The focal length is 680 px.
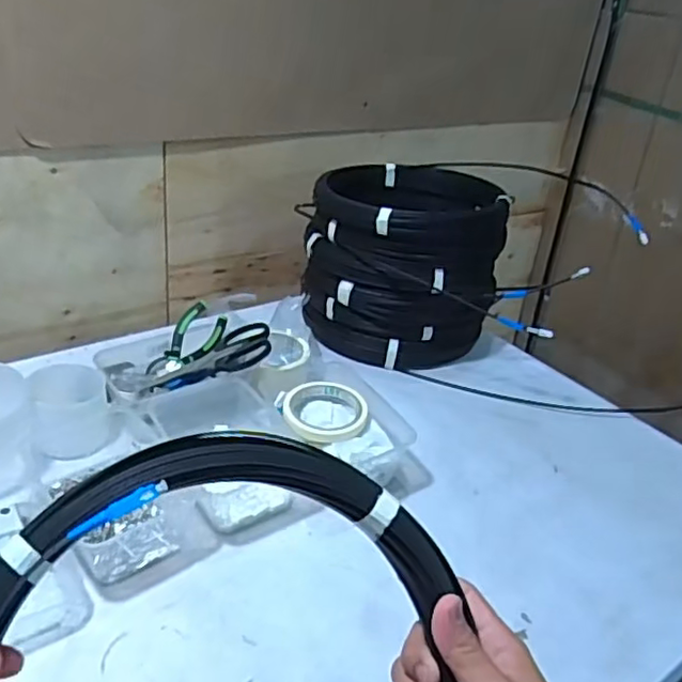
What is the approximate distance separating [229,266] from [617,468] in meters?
0.69

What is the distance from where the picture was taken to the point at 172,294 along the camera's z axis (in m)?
1.12

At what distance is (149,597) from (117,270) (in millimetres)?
586

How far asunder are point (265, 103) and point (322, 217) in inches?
10.21

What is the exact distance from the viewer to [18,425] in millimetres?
700

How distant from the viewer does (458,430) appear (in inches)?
33.20

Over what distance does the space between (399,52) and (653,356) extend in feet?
2.81

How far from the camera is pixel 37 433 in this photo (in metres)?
0.71

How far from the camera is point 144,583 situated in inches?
24.25

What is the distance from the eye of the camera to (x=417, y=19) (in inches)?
45.93

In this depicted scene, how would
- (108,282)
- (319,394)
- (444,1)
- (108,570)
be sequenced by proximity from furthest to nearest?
(444,1) → (108,282) → (319,394) → (108,570)

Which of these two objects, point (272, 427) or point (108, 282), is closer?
point (272, 427)

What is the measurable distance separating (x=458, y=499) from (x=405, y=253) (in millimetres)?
317

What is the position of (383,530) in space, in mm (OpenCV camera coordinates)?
(25, 110, 392)

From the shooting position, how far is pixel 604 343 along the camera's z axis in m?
1.58

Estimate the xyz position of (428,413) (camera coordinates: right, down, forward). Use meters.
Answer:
(0.112, 0.092, 0.864)

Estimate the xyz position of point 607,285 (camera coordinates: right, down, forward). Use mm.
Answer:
(605, -125, 1531)

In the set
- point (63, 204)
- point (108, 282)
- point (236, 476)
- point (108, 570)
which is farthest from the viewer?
point (108, 282)

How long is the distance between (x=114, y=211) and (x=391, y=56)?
1.777 ft

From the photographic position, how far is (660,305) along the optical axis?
4.747 ft

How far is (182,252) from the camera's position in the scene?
3.605 ft

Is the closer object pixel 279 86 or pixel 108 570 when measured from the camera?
pixel 108 570

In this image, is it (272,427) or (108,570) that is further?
(272,427)
